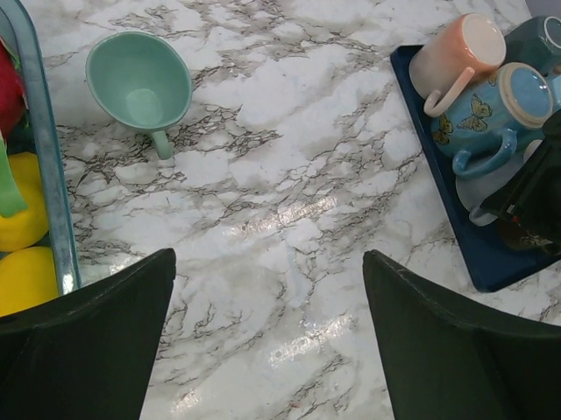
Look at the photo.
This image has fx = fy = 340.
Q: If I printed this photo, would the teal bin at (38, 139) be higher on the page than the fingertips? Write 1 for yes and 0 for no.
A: 1
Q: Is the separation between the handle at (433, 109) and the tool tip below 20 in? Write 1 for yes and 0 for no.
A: 1
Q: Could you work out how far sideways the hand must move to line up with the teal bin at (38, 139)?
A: 6.8 in to the left
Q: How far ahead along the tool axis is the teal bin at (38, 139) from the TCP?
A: 4.8 in
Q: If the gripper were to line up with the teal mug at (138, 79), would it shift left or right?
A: Left
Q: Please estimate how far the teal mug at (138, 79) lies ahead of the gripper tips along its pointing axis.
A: 9.8 in
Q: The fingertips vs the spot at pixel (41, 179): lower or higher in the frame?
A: Lower
